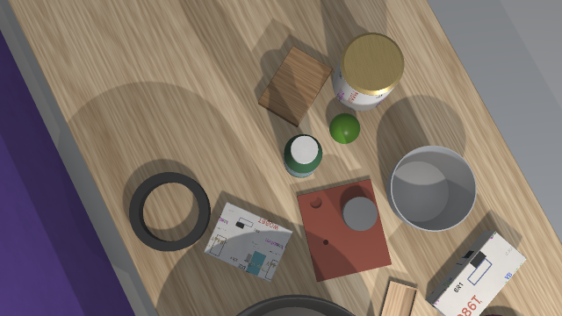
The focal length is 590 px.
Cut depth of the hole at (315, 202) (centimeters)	0.4 cm
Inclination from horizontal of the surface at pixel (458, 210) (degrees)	84°
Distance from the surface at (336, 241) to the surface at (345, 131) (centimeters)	14.2 cm
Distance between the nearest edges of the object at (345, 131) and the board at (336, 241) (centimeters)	5.1 cm
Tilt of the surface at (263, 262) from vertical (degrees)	90°
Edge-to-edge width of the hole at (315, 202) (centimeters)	1.6 cm
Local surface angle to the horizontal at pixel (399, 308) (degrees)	0°
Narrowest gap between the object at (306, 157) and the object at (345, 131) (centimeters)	2.6 cm
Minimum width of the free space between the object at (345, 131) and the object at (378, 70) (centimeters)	1.0 cm
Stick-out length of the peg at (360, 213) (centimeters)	2.1 cm
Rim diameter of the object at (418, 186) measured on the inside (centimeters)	9.8 cm
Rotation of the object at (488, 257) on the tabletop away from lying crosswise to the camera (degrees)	48°
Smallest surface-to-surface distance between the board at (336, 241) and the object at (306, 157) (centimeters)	2.1 cm
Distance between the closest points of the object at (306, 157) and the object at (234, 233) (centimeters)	6.5 cm
